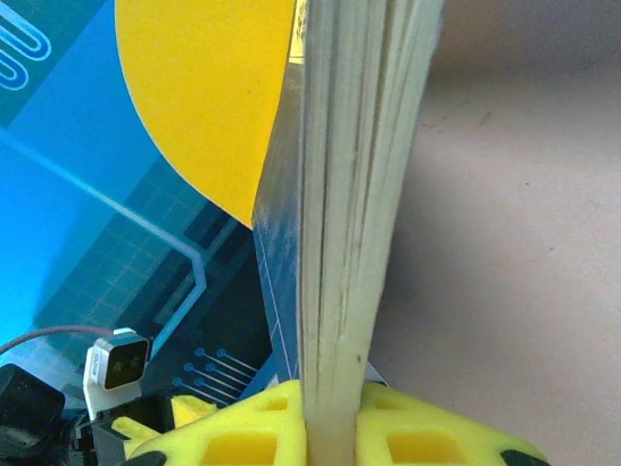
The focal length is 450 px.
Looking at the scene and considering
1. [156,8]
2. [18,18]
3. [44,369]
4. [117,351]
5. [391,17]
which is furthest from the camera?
[44,369]

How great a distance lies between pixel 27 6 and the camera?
629mm

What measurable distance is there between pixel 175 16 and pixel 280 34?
50 millimetres

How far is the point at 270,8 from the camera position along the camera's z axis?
22.0cm

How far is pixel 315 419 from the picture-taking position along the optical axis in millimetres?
72

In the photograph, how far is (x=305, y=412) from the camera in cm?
7.2

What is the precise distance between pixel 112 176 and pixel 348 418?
742mm

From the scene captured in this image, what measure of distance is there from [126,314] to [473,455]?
0.824m

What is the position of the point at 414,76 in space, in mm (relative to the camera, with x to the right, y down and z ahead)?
(13, -19, 55)

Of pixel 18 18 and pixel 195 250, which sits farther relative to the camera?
pixel 195 250

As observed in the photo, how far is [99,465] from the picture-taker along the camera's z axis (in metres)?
0.358

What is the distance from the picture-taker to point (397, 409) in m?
0.075

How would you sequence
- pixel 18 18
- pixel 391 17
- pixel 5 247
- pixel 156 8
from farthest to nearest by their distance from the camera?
pixel 5 247, pixel 18 18, pixel 156 8, pixel 391 17

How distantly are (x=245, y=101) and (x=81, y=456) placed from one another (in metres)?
0.323

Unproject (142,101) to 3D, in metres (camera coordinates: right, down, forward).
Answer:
(-0.080, -0.063, 0.215)

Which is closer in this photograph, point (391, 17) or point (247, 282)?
point (391, 17)

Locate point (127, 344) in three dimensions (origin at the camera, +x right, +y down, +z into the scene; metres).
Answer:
(-0.163, 0.100, 0.399)

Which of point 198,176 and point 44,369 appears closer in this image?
point 198,176

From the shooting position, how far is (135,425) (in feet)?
1.192

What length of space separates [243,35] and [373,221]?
0.190 m

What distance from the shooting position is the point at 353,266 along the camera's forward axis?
6.4 centimetres

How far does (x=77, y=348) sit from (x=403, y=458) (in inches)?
33.63

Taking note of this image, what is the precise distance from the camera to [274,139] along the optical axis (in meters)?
0.241
